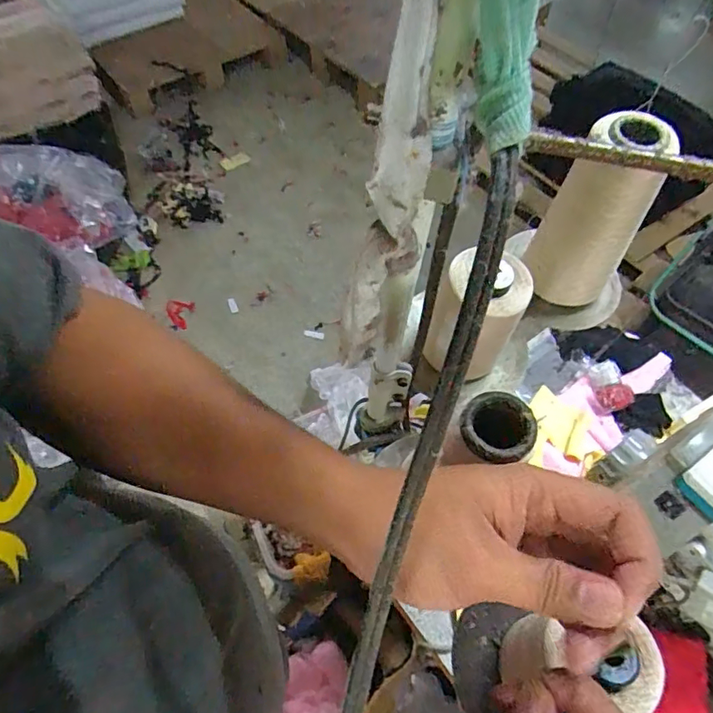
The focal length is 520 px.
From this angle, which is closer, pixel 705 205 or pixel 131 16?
pixel 705 205

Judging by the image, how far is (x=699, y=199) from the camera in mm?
1783

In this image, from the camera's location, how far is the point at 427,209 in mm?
242

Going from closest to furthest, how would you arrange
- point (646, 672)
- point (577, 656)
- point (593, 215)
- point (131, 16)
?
point (577, 656) < point (646, 672) < point (593, 215) < point (131, 16)

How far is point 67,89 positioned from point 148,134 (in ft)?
0.921

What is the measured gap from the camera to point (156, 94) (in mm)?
1957

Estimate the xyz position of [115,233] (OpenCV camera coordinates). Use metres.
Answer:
(-0.768, -0.391, 1.664)

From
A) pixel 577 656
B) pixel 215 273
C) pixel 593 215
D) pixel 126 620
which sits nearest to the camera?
pixel 577 656

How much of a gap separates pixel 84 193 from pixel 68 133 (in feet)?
1.605

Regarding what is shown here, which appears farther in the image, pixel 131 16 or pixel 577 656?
pixel 131 16

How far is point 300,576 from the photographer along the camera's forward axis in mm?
1082

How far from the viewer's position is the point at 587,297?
1.612 feet

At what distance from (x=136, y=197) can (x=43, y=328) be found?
5.648 feet

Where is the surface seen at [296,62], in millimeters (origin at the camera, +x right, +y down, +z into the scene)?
(-254, -1241, 2200)

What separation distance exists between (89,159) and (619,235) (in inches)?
63.74

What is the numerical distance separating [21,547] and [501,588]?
19.0cm

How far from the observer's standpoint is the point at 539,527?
0.228m

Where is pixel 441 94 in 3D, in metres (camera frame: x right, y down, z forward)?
(0.032, -0.098, 0.195)

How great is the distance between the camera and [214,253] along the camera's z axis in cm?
181.8

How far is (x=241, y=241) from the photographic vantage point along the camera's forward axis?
1860 mm

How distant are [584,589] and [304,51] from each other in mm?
2480

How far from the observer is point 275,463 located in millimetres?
266

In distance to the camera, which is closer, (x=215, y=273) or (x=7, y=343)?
(x=7, y=343)
